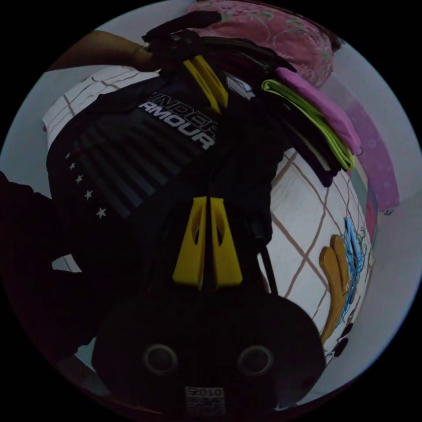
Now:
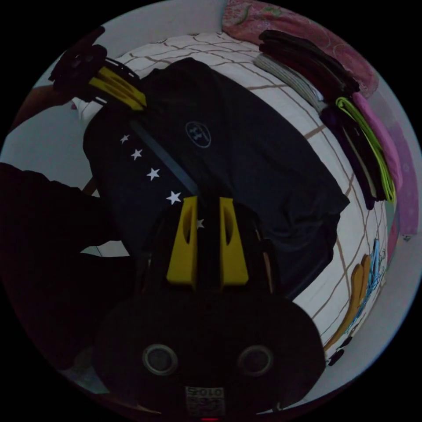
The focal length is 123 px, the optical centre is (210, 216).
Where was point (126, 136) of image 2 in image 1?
[70, 154]
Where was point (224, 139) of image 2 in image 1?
[130, 143]
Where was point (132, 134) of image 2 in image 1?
[73, 152]
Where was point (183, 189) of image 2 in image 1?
[95, 186]
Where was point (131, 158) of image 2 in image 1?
[69, 170]
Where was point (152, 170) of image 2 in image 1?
[79, 176]
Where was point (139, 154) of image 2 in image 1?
[74, 166]
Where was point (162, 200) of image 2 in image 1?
[82, 197]
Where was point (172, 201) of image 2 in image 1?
[88, 197]
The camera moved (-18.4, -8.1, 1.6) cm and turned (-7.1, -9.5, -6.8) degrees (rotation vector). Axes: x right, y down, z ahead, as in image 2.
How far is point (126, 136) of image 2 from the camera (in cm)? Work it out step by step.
Match in image 1: (70, 154)
Lens distortion: too large to triangulate
Depth by eye: about 22.9 cm
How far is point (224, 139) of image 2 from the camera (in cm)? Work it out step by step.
Match in image 1: (130, 143)
Lens distortion: too large to triangulate
Depth by eye: about 25.1 cm
